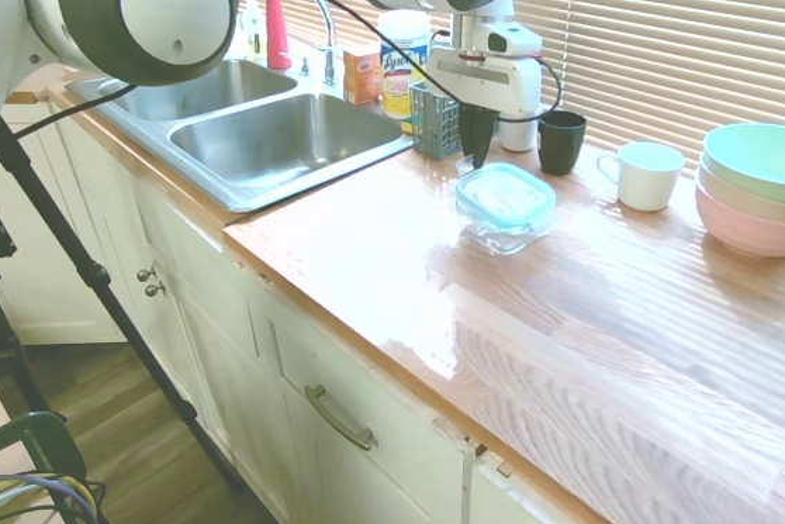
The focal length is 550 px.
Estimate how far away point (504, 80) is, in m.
0.735
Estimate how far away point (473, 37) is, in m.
0.728
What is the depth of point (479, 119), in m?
0.798
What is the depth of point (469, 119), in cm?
81.4
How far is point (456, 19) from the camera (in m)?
0.739
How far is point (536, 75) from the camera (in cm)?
72.4
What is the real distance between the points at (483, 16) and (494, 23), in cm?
1.8
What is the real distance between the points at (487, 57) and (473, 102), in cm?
8.5
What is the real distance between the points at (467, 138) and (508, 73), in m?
0.133
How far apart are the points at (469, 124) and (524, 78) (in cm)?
13.5
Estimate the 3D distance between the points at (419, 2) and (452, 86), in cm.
16.8
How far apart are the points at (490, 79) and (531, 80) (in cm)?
6.2
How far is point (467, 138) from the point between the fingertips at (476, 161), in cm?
3.8
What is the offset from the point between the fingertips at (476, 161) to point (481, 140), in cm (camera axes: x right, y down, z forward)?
0.7, -2.9, -3.0
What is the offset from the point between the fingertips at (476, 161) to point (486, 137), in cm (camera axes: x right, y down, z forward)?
1.3, -3.4, -2.7
